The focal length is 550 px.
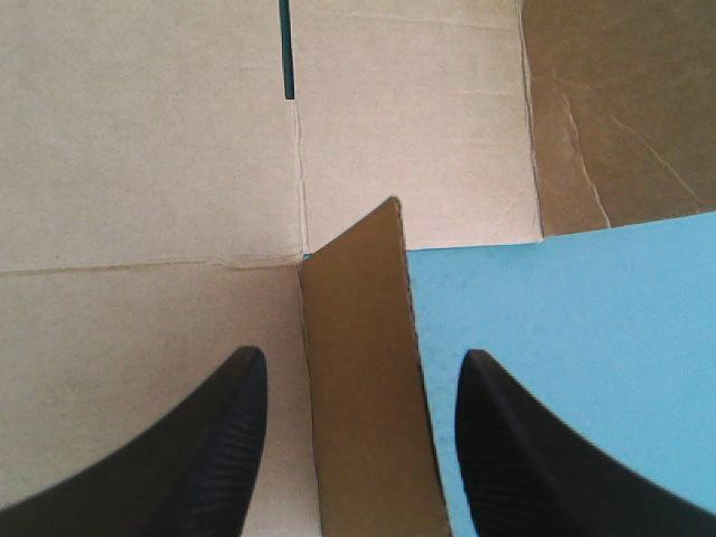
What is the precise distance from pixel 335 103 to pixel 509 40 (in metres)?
0.085

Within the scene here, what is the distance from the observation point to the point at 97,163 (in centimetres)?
19.3

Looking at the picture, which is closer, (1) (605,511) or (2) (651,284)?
(1) (605,511)

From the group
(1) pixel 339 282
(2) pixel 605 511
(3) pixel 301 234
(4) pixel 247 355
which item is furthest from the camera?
(3) pixel 301 234

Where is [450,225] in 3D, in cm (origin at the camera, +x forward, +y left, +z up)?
(22.4, -3.8, 0.7)

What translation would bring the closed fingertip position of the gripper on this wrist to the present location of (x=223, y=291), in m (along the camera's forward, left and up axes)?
(0.076, 0.049, 0.015)

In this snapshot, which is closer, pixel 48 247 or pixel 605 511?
pixel 605 511

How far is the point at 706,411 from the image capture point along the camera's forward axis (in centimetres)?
24.6

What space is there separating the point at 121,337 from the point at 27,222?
0.049 meters

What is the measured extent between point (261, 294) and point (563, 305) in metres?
0.126

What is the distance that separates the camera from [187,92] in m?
0.204

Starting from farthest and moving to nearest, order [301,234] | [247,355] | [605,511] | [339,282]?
[301,234] → [339,282] → [247,355] → [605,511]

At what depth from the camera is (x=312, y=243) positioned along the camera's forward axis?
0.209 meters

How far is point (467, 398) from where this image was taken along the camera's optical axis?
0.363 feet

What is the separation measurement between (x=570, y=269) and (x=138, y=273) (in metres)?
0.172

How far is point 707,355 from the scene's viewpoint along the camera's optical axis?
249mm

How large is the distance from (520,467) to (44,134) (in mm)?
184

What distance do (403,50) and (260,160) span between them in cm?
7.6

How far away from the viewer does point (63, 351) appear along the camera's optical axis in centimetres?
18.3

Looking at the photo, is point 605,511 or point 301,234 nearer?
point 605,511

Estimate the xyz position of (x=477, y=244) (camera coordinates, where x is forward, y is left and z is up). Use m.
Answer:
(0.226, -0.049, -0.001)

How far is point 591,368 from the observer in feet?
0.765

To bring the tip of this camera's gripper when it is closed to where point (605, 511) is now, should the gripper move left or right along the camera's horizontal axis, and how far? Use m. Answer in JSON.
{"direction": "right", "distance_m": 0.028}

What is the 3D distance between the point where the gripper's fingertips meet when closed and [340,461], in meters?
0.061

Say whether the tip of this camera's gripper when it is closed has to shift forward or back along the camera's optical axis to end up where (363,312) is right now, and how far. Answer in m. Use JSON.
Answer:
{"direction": "forward", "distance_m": 0.024}

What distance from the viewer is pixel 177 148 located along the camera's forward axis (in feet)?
0.658

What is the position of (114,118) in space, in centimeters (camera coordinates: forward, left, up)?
(19.7, 8.5, 4.4)
